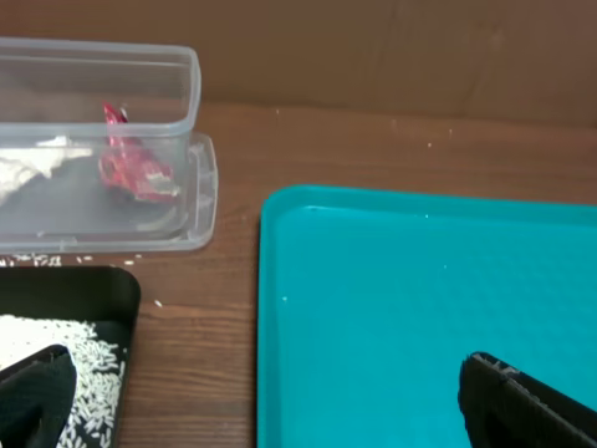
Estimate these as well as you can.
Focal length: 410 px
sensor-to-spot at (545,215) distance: 0.41m
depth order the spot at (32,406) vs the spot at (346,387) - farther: the spot at (346,387)
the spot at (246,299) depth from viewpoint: 0.29m
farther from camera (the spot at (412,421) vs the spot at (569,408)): the spot at (412,421)
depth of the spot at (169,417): 0.21m
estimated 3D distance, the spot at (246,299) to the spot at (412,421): 0.13m
